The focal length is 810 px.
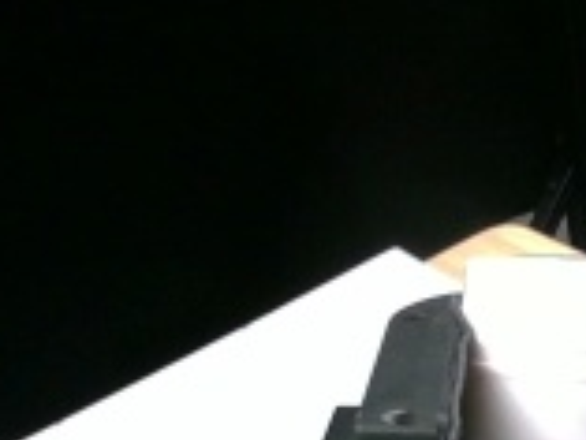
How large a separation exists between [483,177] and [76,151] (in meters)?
0.66

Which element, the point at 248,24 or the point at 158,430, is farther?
the point at 248,24

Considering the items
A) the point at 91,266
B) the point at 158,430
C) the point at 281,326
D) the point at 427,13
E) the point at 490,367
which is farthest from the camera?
the point at 427,13

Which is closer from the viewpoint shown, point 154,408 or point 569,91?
point 154,408

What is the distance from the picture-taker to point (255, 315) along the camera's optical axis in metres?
1.30

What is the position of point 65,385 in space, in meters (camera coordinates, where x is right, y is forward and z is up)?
(-0.305, 1.201, -0.233)

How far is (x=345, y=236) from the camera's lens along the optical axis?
133.5 centimetres

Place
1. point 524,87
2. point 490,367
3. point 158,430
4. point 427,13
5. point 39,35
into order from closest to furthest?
point 490,367, point 158,430, point 39,35, point 427,13, point 524,87

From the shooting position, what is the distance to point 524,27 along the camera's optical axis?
4.465 ft

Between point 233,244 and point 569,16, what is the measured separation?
0.63 m

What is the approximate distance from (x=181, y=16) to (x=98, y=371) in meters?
0.50

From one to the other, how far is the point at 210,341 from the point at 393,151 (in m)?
0.41

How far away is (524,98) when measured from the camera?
140.2 centimetres

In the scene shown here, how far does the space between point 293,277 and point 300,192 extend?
14.0 centimetres

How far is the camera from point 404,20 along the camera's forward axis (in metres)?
1.27

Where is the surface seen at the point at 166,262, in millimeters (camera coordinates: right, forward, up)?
(-171, 1219, -64)

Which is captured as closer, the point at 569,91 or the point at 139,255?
the point at 139,255

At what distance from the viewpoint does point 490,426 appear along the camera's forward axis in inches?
3.33

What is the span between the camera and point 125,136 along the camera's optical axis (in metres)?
1.15

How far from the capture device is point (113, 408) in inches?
20.38

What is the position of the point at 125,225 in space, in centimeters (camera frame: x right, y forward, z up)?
(-21.7, 117.9, -1.1)

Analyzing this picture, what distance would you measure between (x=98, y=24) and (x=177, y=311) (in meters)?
0.41

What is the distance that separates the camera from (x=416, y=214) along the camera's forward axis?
1378mm
